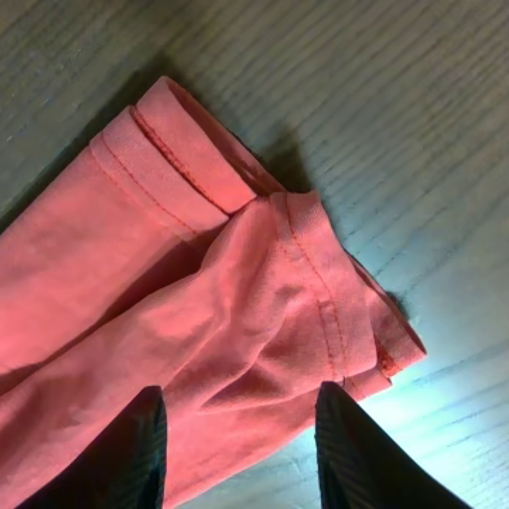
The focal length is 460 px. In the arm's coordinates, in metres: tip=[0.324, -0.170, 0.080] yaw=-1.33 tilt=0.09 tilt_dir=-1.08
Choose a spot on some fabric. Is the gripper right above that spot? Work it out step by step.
Fabric: at (171, 277)
Spot straight below the gripper: (220, 266)
Offset right in the picture ≈ -0.018 m
Offset up in the picture ≈ -0.011 m
Picture right, in the arm's axes = (cos(yaw), sin(yaw)) = (cos(-1.33), sin(-1.33)) = (0.238, -0.971)
Picture up, in the arm's axes = (-sin(yaw), cos(yaw)) = (0.971, 0.238)
Move = offset right × picture right + offset up × picture up = -0.018 × (0.238, -0.971) + (-0.011) × (0.971, 0.238) = (-0.015, 0.015) m
Goal = tip + move = (0.324, -0.170) + (-0.015, 0.015) = (0.309, -0.155) m
Distance to move = √((-0.015)² + 0.015²) = 0.021 m
Lined up (within 0.02 m)? 0.021 ≥ 0.02, so no
